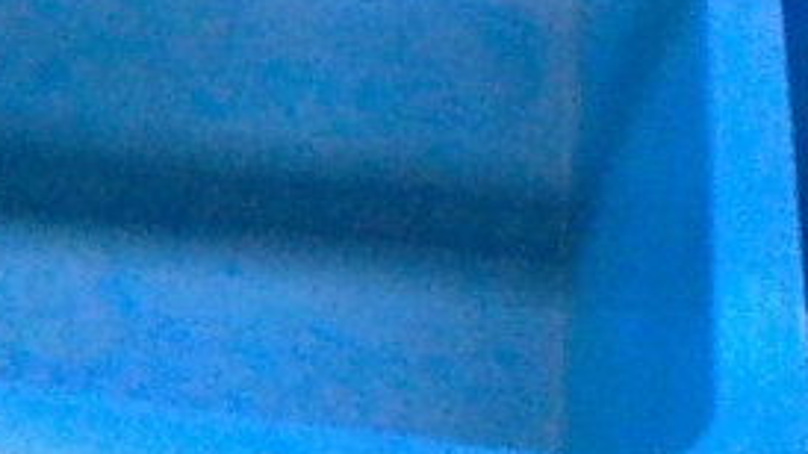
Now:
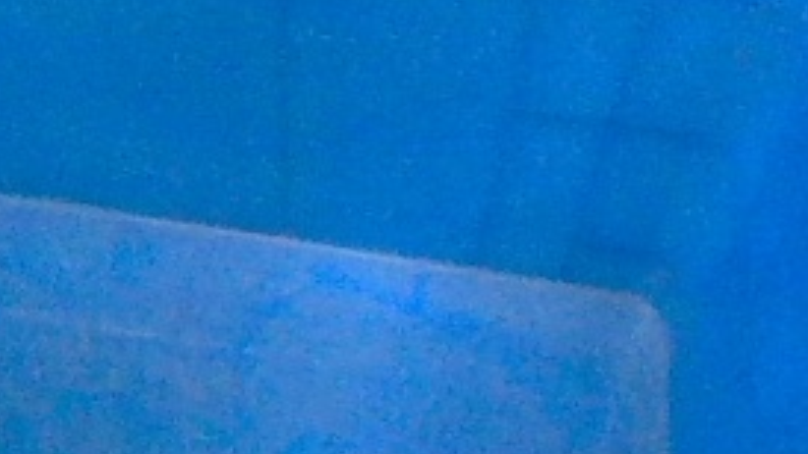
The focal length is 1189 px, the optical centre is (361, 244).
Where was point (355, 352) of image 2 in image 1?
[324, 5]
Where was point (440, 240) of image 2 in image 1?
out of view
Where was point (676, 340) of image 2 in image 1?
out of view
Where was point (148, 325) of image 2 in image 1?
out of view
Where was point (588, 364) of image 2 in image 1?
[509, 8]
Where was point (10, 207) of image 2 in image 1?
out of view
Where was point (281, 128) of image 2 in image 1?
out of view
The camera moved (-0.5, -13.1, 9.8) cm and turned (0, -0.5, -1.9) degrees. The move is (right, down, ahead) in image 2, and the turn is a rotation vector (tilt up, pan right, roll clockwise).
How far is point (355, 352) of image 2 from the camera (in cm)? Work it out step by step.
Same point in image 1: (324, 5)
Lens distortion: small
Corrected for the turn = (324, 5) rotated by (0, 0.5, 1.9) degrees = (342, 4)
Disparity in y = 4 − 352 = -348 px
Pixels from centre = 4 − 244 = -240 px
Depth = (focal length × move down − pixels from centre × move ahead) / disparity = (1189 × (-13.1) − (-240) × 9.8) / (-348) = (-15575.9 − (-2352)) / (-348) = -13223.9 / (-348) = 38.0 cm
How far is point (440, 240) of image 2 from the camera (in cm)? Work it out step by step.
Same point in image 1: out of view, so can't triangulate
Depth ≈ 38.8 cm
